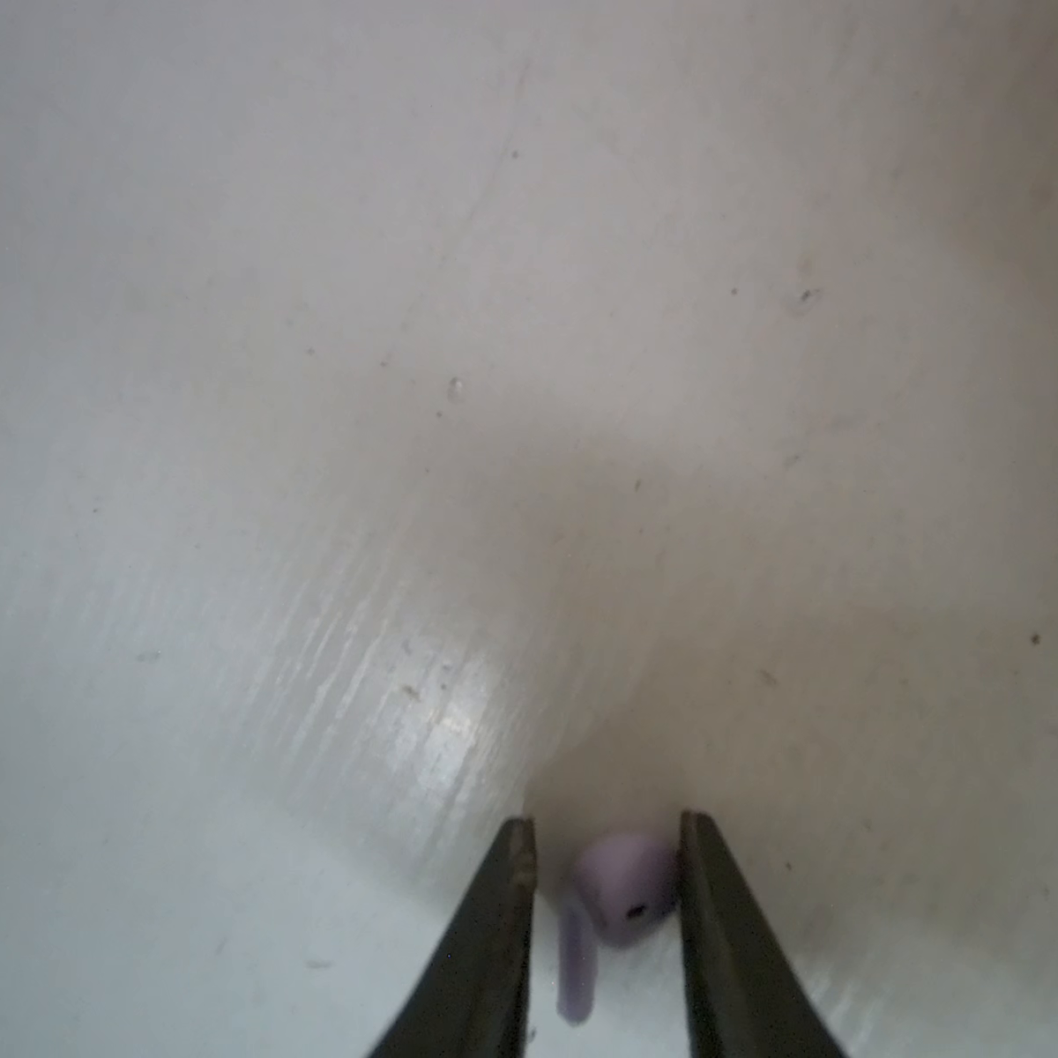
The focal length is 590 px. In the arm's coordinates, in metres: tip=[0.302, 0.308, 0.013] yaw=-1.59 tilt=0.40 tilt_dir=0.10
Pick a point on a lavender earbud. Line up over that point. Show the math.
Lavender earbud: pixel (622, 883)
Going straight down, the gripper lands at: (600, 840)
Gap right in the image ≈ 0.004 m
Gap up in the image ≈ -0.005 m
Image right, in the arm's axes = (cos(yaw), sin(yaw)) = (cos(-1.59), sin(-1.59)) = (-0.019, -1.000)
Image up, in the arm's axes = (-sin(yaw), cos(yaw)) = (1.000, -0.019)
Move = gap right × image right + gap up × image up = 0.004 × (-0.019, -1.000) + (-0.005) × (1.000, -0.019) = (-0.005, -0.004) m
Goal = tip + move = (0.302, 0.308) + (-0.005, -0.004) = (0.297, 0.304) m
Distance to move = √((-0.005)² + (-0.004)²) = 0.006 m
Already lined up (within 0.02 m)? 0.006 < 0.02, so yes
